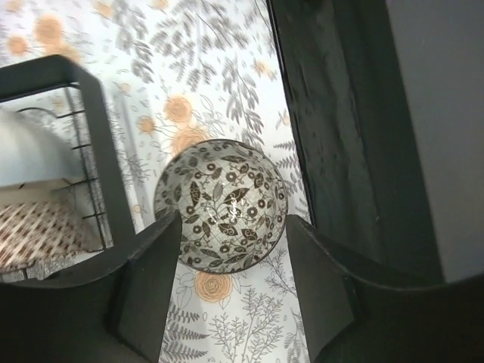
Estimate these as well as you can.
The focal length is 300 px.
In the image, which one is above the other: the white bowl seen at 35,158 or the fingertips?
The white bowl seen at 35,158.
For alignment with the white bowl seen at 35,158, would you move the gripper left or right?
Left.
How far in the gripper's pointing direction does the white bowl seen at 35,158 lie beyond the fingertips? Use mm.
75 millimetres.
